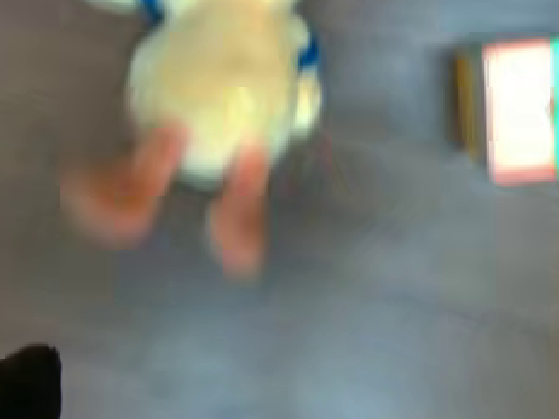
Question: Looking at this frame, how far are the fingertips from the yellow plush duck at (x=220, y=63)? Answer in a sentence.
Answer: The yellow plush duck at (x=220, y=63) lies roughly 137 mm from the fingertips.

Question: Looking at this frame, how far are the fingertips from the colour-block cube at (x=549, y=108)? Answer in a sentence.
Answer: The distance separating the colour-block cube at (x=549, y=108) from the fingertips is 159 mm.

